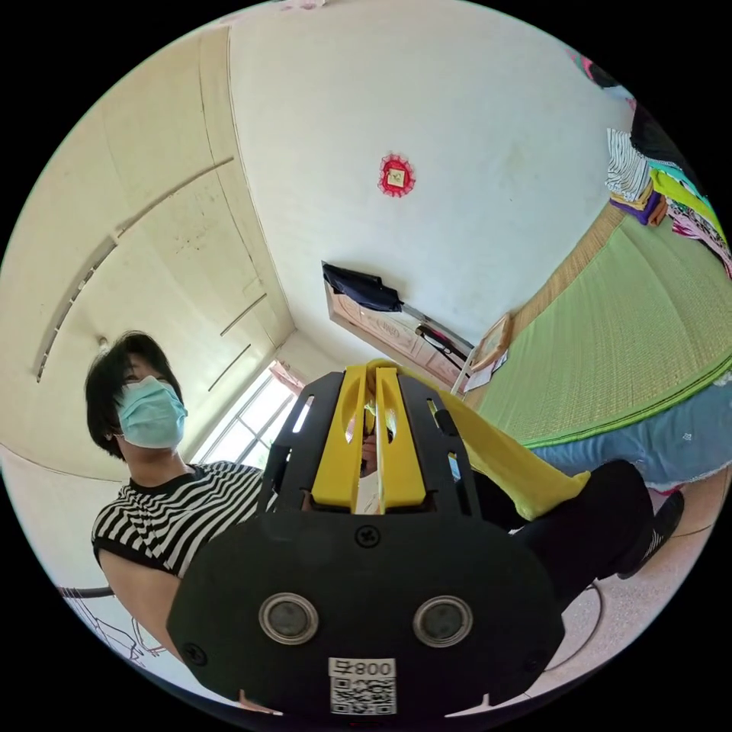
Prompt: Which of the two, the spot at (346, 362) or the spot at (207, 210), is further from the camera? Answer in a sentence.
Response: The spot at (346, 362) is further.

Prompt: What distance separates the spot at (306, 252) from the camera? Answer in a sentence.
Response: It's about 7.1 feet away.

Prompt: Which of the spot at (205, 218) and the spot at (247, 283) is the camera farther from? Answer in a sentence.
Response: The spot at (247, 283) is the more distant one.

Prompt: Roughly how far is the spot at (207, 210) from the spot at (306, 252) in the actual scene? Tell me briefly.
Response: ~4.0 feet

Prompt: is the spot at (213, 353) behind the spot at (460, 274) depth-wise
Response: yes

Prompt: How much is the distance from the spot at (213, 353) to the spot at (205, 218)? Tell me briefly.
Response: Roughly 6.4 feet in a straight line.

